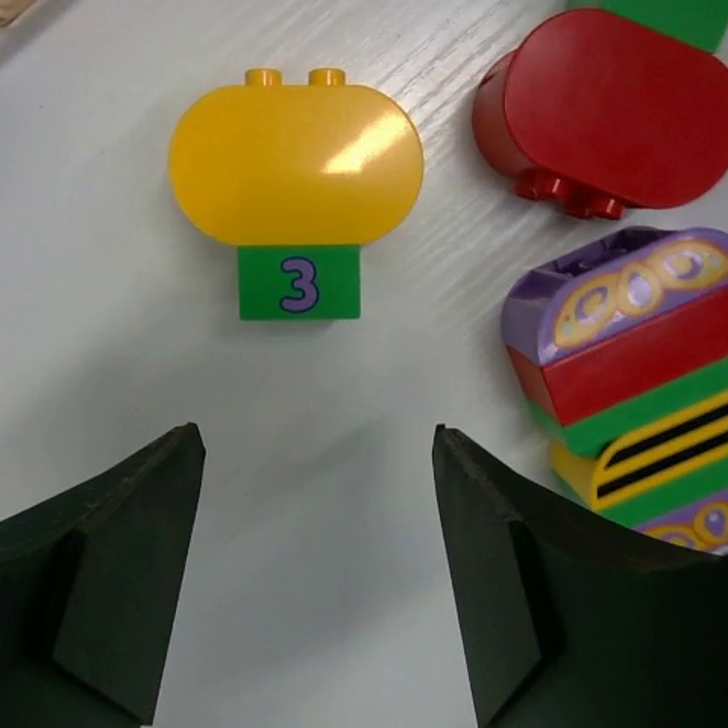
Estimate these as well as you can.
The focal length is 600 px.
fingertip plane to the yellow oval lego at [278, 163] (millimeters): 49
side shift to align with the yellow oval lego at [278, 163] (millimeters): 9 left
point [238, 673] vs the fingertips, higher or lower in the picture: lower
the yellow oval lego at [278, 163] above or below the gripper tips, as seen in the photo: above
